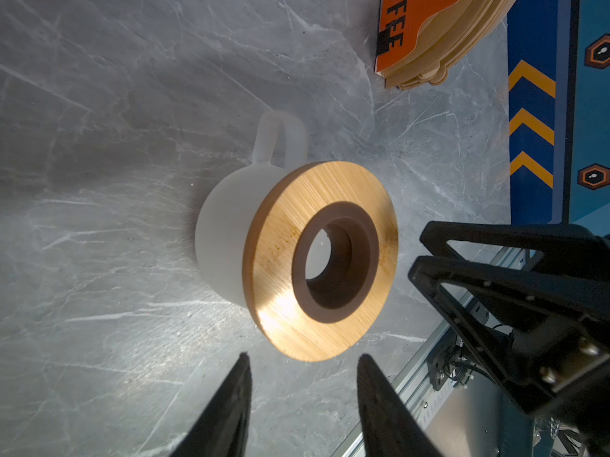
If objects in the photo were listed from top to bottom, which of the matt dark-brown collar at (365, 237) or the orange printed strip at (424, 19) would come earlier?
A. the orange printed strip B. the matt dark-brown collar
A. the orange printed strip
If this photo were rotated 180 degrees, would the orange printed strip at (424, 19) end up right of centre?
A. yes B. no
B. no
